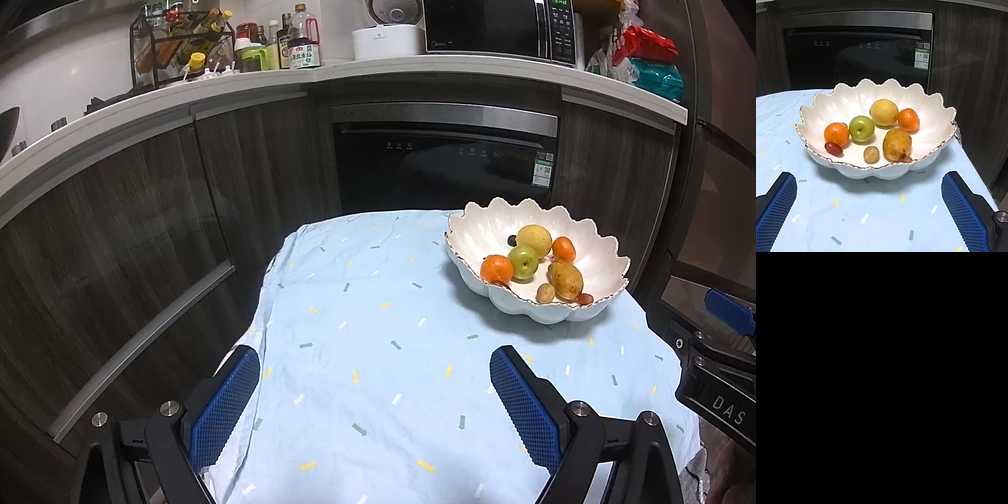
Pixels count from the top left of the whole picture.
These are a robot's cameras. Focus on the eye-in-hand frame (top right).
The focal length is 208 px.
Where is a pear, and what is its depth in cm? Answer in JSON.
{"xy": [897, 144], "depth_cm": 32.6}
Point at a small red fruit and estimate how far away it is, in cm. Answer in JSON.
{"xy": [833, 148], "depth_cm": 34.4}
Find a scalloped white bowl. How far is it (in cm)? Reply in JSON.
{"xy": [936, 133], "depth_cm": 36.7}
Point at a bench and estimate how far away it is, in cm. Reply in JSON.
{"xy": [852, 238], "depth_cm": 22.8}
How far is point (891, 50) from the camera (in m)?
0.62
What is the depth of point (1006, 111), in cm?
55.0
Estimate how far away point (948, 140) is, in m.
0.30
